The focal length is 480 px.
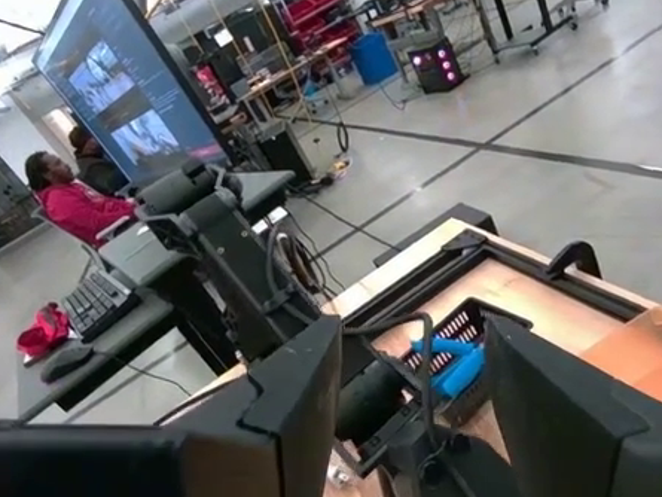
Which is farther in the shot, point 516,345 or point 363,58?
point 363,58

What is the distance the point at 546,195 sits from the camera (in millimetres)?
2441

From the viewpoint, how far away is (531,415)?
7.7cm

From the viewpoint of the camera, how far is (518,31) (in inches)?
185.22

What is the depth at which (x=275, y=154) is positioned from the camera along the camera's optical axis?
155.18 inches

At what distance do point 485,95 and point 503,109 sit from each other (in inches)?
18.98

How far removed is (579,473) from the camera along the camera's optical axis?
2.49 inches

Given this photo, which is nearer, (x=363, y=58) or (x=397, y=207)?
(x=397, y=207)

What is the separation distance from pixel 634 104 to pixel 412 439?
3.154m

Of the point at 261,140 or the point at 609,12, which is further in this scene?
the point at 609,12

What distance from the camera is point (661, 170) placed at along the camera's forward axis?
2.140 metres

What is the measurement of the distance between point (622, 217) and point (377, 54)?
3962 millimetres

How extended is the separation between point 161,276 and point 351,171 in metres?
3.073

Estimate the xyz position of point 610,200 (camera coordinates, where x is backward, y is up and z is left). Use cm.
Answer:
(-215.0, 22.7, -130.6)

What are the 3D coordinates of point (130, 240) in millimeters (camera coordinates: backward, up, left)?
(-1444, 24, 579)

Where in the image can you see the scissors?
(450, 362)

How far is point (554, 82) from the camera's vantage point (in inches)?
141.17

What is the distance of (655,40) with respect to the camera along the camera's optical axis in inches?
130.60
